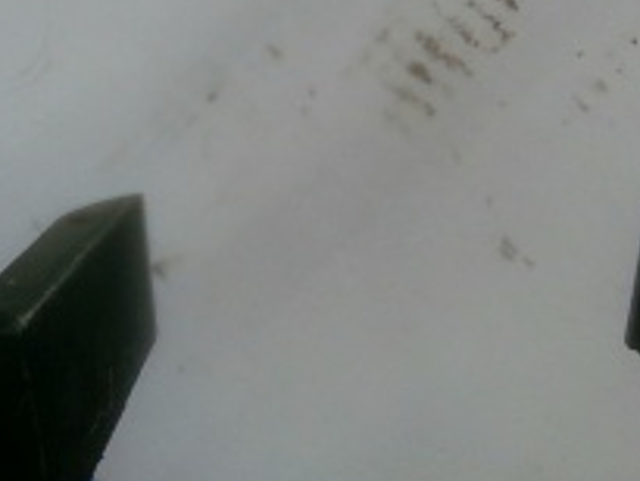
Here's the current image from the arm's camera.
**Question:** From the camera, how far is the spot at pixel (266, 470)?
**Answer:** roughly 28.7 cm

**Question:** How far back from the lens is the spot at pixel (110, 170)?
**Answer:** roughly 28.6 cm

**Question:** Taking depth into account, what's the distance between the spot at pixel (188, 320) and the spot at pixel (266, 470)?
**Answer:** roughly 7.1 cm

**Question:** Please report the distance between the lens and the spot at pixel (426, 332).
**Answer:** roughly 27.9 cm

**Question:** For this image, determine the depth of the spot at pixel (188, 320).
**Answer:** roughly 28.7 cm

